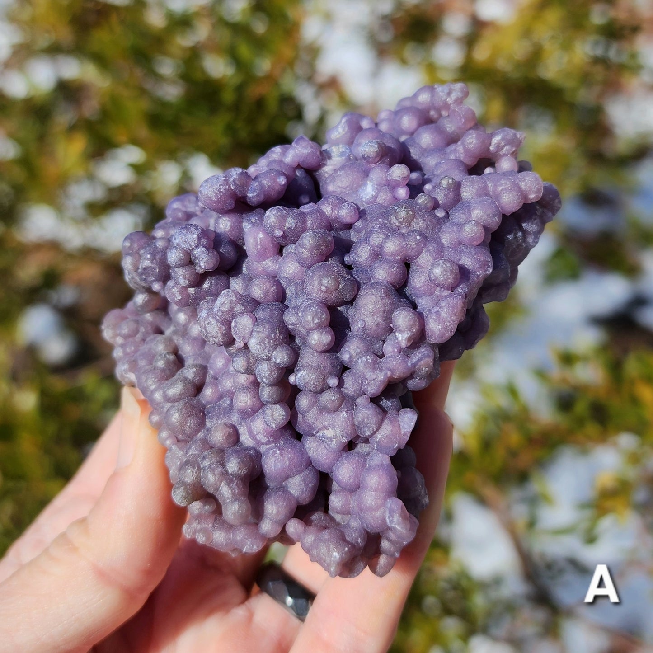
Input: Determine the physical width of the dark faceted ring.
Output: 0.7 centimetres.
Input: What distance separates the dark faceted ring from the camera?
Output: 22.6 centimetres.
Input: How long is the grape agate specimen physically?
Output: 9.3 centimetres.
